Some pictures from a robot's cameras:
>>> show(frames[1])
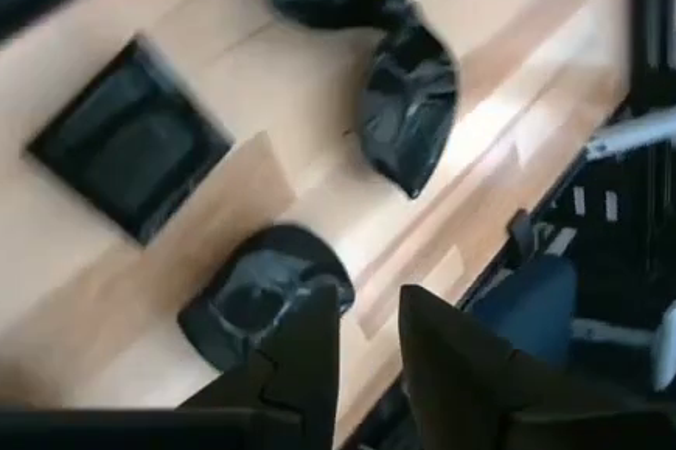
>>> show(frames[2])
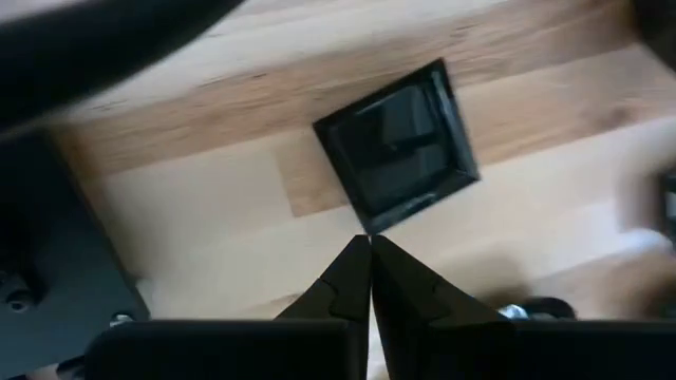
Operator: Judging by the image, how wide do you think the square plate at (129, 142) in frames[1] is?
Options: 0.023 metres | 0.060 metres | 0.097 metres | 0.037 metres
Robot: 0.060 metres
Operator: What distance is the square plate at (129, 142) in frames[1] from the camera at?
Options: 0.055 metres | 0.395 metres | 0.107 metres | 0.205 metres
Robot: 0.205 metres
